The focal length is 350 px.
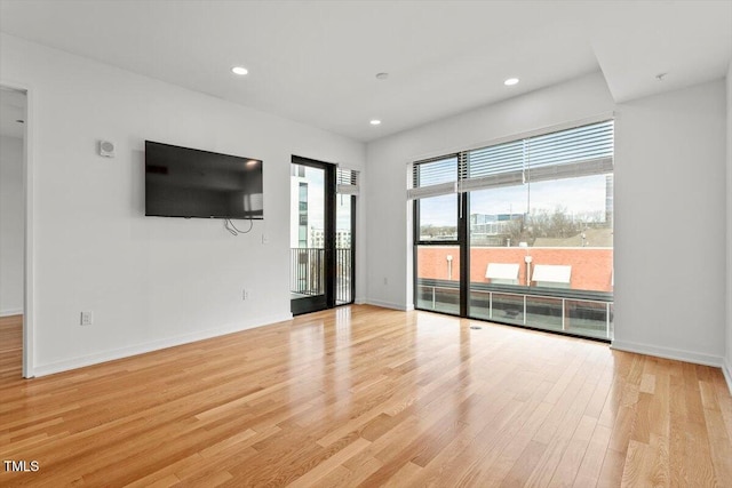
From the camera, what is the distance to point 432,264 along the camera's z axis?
527cm

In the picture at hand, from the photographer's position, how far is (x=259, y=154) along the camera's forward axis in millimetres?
4473

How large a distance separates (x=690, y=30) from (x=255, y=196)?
13.7 feet

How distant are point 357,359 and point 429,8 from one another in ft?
9.52

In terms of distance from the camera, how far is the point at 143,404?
2.35 metres

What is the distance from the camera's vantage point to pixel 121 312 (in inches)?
131

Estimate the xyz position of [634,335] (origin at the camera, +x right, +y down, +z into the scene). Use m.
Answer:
(2.62, 0.89, 3.37)

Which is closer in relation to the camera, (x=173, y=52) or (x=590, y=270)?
(x=173, y=52)

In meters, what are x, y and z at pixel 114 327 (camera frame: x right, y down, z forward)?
(-2.38, 0.79, 3.28)

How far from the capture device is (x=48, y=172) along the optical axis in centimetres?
293

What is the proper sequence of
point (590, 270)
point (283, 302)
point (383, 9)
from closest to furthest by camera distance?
point (383, 9)
point (590, 270)
point (283, 302)

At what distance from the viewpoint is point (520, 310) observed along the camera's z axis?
437 centimetres

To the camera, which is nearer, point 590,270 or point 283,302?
point 590,270

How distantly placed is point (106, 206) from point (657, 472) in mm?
4393

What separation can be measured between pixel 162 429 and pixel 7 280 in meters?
5.31

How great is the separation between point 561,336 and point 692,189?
1.88 meters

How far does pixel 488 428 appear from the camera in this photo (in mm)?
2021

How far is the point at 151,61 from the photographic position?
322 centimetres

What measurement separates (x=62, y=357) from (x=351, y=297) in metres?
3.78

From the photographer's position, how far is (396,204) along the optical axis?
216 inches

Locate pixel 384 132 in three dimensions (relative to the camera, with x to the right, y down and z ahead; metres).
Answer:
(0.30, -1.76, 5.42)

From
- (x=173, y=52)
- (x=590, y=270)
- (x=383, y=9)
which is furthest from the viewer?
(x=590, y=270)
